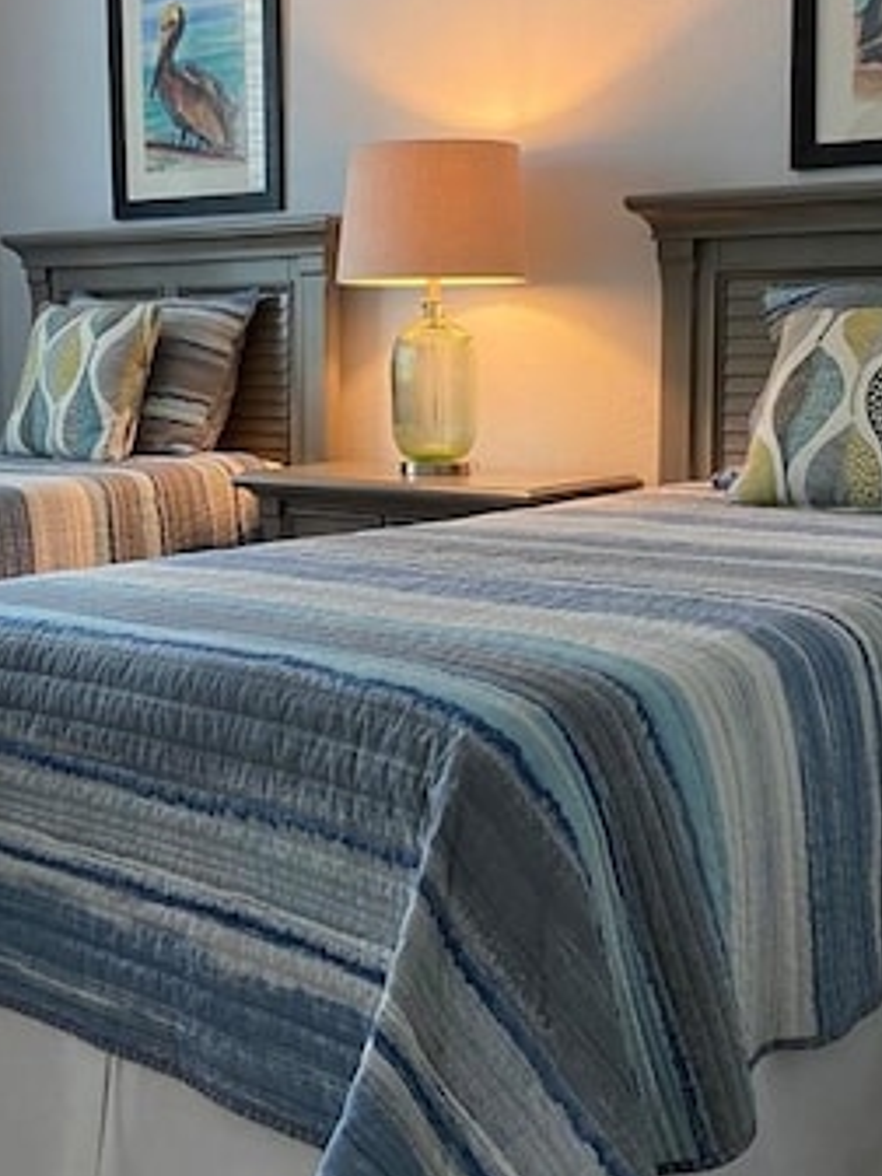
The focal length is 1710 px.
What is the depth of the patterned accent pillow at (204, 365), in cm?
408.2
